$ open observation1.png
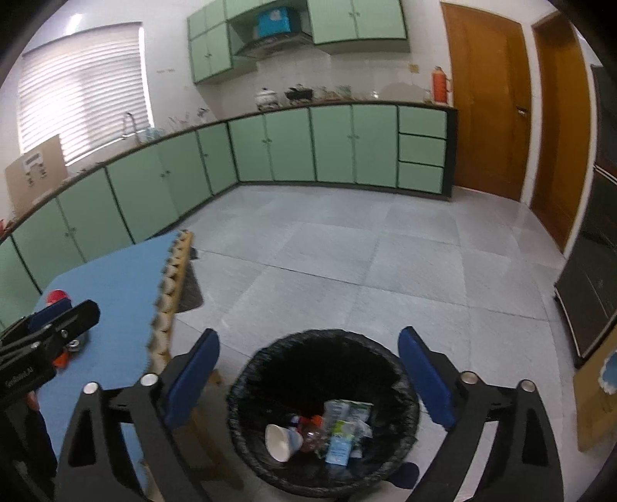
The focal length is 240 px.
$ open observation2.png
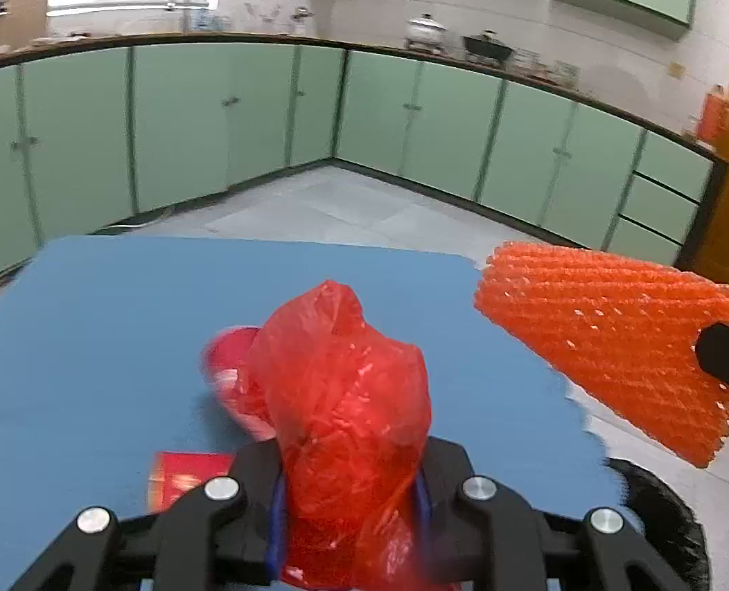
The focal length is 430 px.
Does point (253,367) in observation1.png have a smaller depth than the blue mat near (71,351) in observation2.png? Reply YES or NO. NO
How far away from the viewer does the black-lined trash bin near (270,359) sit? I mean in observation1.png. Approximately 0.440 m
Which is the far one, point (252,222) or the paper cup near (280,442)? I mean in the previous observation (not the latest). Point (252,222)
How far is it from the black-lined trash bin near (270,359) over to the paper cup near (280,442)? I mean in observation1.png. Approximately 0.175 m
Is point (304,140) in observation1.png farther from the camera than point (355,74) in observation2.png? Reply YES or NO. NO
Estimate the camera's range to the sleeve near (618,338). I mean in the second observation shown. Approximately 0.136 m
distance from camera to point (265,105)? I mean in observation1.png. Approximately 1.991 m
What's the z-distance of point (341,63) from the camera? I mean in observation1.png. Approximately 1.701 m
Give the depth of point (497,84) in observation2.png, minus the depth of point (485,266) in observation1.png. 0.833 m
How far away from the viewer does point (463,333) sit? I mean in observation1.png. Approximately 0.729 m
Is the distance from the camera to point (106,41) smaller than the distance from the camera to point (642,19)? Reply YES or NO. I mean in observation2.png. YES
